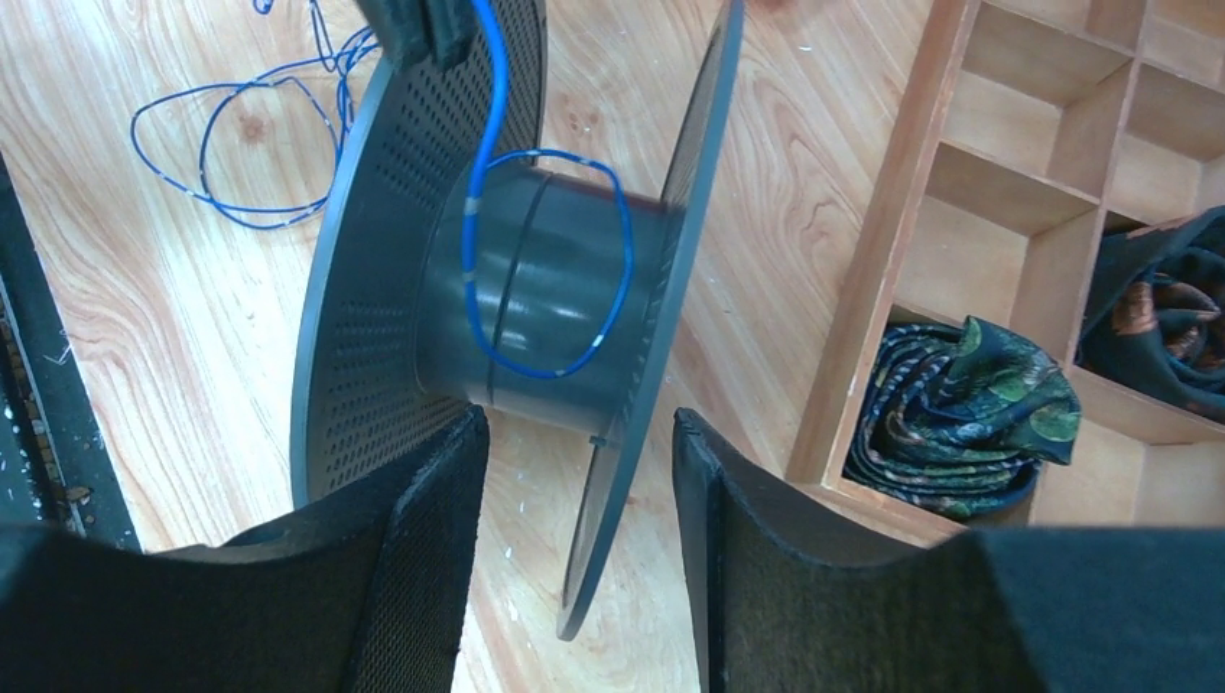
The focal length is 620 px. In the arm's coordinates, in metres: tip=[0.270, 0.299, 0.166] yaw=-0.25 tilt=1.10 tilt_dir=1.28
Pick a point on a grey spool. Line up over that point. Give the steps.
Grey spool: at (393, 368)
Going straight down, the gripper lands at: (568, 458)
Offset right in the picture: about -0.048 m
Offset up in the picture: about 0.016 m
Picture right, in the arm's axes = (cos(yaw), sin(yaw)) = (cos(-0.25), sin(-0.25)) = (0.969, -0.247)
Picture up, in the arm's axes = (-sin(yaw), cos(yaw)) = (0.247, 0.969)
Move = offset right * picture right + offset up * picture up = -0.048 * (0.969, -0.247) + 0.016 * (0.247, 0.969) = (-0.043, 0.027) m
Goal = tip + move = (0.270, 0.299) + (-0.043, 0.027) = (0.227, 0.326) m
Length of the move = sqrt((-0.043)^2 + 0.027^2) = 0.051 m
Already lined up (within 0.02 m)? 0.051 >= 0.02, so no
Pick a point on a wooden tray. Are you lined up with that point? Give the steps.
Wooden tray: at (1056, 143)
Going straight down, the gripper lands at: (568, 458)
Offset right in the picture: about 0.268 m
Offset up in the picture: about 0.173 m
Picture right, in the arm's axes = (cos(yaw), sin(yaw)) = (cos(-0.25), sin(-0.25)) = (0.969, -0.247)
Picture up, in the arm's axes = (-sin(yaw), cos(yaw)) = (0.247, 0.969)
Move = offset right * picture right + offset up * picture up = 0.268 * (0.969, -0.247) + 0.173 * (0.247, 0.969) = (0.302, 0.101) m
Goal = tip + move = (0.270, 0.299) + (0.302, 0.101) = (0.572, 0.400) m
Length of the move = sqrt(0.302^2 + 0.101^2) = 0.318 m
Lined up (within 0.02 m)? 0.318 >= 0.02, so no
